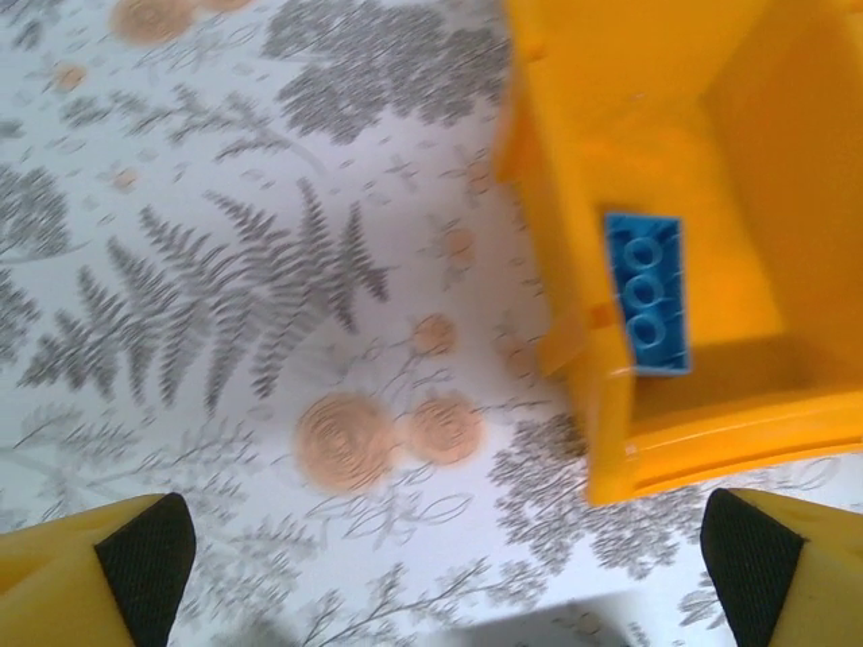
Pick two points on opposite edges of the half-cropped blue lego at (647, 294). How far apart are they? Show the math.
Real size: about 6.4 cm
Endpoints: (642, 216), (653, 375)
Apparent size = sqrt((653 - 642)^2 + (375 - 216)^2) = 159 px
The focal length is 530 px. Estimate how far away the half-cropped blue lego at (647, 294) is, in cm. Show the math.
Depth = focal length * real size / apparent size = 530 * 6.4 / 159 = 21.3 cm
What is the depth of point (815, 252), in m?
0.202
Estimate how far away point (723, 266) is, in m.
0.230
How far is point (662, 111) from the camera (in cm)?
24.8
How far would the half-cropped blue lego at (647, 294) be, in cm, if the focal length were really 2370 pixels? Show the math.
Depth = focal length * real size / apparent size = 2370 * 6.4 / 159 = 95.4 cm
